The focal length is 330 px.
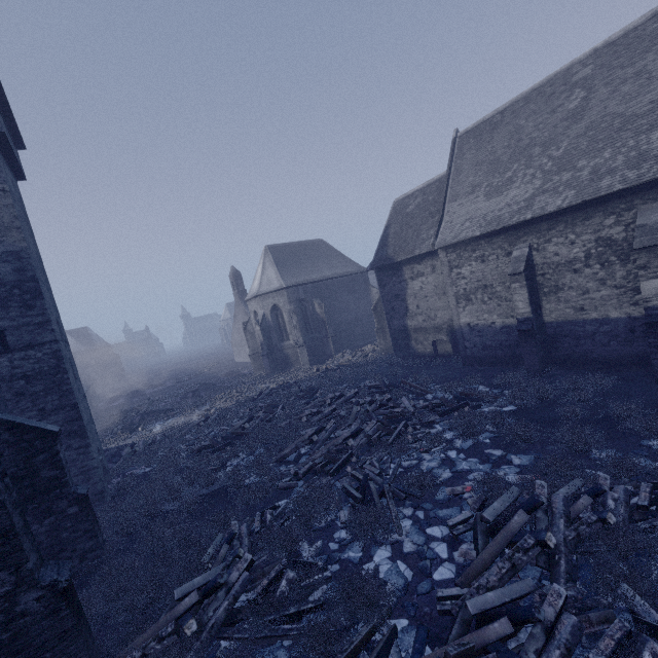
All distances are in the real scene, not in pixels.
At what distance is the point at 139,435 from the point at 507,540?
72.5 ft

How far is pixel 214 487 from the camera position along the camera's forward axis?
1191cm

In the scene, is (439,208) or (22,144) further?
(439,208)

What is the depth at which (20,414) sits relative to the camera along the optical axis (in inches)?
443

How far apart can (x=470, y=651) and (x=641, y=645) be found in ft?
6.87

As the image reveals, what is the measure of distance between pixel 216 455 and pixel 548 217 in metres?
17.1

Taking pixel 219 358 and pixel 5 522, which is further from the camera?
pixel 219 358

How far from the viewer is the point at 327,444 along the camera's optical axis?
12.1 m

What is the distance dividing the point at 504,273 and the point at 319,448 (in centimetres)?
1192

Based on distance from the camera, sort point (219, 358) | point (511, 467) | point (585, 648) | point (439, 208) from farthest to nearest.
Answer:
point (219, 358) → point (439, 208) → point (511, 467) → point (585, 648)

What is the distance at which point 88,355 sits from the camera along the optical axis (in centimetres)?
6072

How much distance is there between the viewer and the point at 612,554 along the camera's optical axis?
5.52 metres

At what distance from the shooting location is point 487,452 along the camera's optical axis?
32.1ft

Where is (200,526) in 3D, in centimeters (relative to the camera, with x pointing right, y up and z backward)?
(-363, -561, -932)

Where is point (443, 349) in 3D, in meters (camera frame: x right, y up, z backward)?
(7.45, -1.30, -21.39)

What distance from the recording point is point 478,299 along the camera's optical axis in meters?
17.3

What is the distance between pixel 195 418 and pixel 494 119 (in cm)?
2528

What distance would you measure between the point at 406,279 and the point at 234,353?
114 ft

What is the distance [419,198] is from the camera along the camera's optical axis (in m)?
22.4

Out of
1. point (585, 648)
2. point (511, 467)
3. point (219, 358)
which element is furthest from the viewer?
point (219, 358)

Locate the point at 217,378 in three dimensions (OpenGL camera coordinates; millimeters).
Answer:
(-12800, -5721, -37750)

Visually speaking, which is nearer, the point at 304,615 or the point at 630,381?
the point at 304,615

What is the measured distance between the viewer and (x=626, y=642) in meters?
4.14
